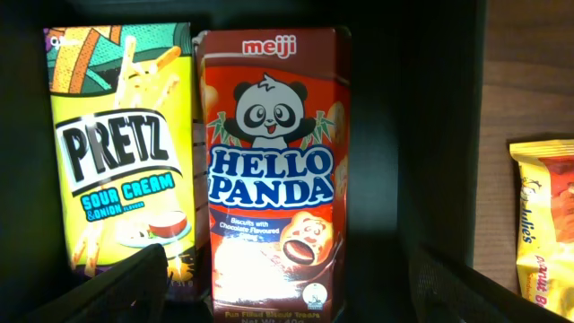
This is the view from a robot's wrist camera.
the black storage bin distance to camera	5.8 inches.
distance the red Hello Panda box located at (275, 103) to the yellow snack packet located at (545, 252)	6.6 inches.
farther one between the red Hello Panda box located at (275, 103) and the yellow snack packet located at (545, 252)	The yellow snack packet.
